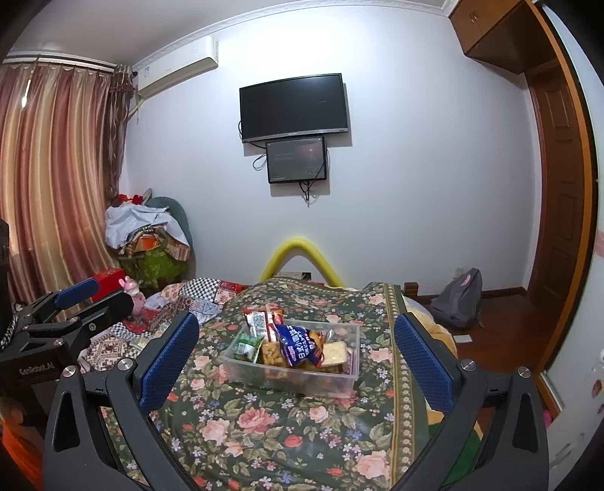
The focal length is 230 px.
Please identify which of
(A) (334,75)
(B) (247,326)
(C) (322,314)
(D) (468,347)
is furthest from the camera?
(A) (334,75)

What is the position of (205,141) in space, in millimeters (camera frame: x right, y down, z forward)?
(-693, -848, 1578)

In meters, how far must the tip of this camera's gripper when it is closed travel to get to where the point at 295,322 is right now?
0.401

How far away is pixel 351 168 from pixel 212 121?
110.3 cm

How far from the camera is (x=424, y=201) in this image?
1.403 m

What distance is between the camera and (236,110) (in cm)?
146.3

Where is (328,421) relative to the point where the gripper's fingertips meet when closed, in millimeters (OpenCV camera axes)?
(55, 248, 183)

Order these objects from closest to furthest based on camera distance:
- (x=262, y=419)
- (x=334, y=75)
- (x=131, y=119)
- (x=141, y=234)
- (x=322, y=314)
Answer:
(x=262, y=419)
(x=322, y=314)
(x=334, y=75)
(x=141, y=234)
(x=131, y=119)

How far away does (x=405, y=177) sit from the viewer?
1.385 meters

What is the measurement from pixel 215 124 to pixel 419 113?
148.2cm

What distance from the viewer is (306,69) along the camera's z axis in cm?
127.6

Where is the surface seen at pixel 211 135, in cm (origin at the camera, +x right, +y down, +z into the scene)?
(-63.5, -88.3, 155.4)

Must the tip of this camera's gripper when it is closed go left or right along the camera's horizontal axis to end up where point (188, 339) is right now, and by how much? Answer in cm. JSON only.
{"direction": "left", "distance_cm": 5.3}

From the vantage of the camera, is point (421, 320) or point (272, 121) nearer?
point (421, 320)

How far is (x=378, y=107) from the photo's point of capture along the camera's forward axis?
1.274 metres

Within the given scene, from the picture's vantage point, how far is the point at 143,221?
1.489m

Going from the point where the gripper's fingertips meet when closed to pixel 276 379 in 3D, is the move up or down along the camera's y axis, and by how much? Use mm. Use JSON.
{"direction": "down", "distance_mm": 198}

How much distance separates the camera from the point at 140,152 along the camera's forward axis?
67.30 inches

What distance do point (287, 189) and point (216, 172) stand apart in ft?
1.865

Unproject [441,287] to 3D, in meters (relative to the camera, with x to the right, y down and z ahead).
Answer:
(1.148, 0.287, 1.557)

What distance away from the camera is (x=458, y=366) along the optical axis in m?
0.067

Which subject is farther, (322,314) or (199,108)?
(199,108)

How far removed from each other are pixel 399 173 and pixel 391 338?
1223 mm

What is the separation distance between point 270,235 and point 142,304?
0.999 metres

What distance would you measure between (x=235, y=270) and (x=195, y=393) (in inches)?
58.43

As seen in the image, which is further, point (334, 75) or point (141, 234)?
point (141, 234)

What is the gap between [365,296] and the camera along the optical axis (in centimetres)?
75.4
